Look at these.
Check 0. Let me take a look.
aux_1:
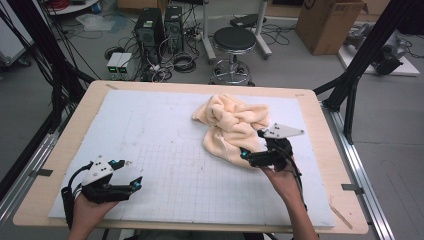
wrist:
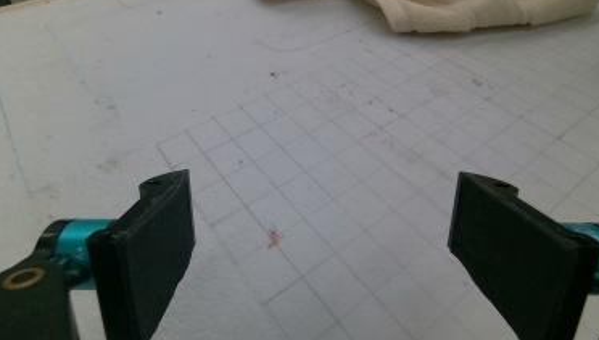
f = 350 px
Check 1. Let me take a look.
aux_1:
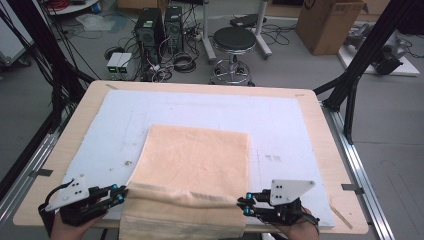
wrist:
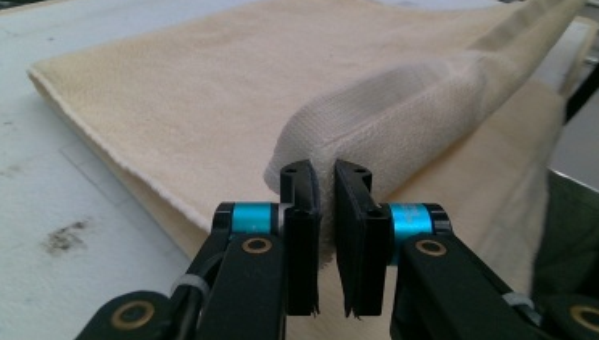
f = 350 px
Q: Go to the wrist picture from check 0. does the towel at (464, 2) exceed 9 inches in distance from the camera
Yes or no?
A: Yes.
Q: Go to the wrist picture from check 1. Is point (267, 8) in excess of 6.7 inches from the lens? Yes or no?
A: Yes.
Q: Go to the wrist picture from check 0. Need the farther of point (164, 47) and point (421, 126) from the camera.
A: Point (164, 47) is deeper.
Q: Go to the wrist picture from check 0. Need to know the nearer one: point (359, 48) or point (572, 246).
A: Pretty sure it's point (572, 246).
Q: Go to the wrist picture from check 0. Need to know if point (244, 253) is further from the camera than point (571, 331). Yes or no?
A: Yes.
